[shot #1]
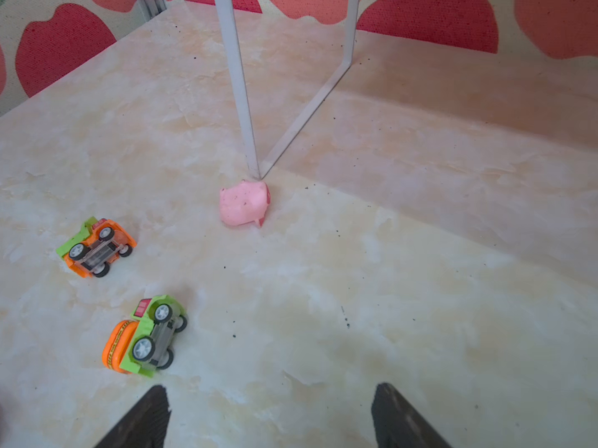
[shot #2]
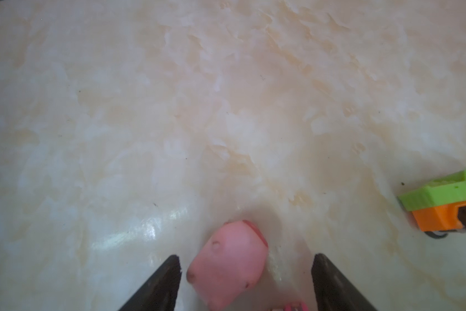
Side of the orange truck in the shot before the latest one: left.
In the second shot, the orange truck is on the right.
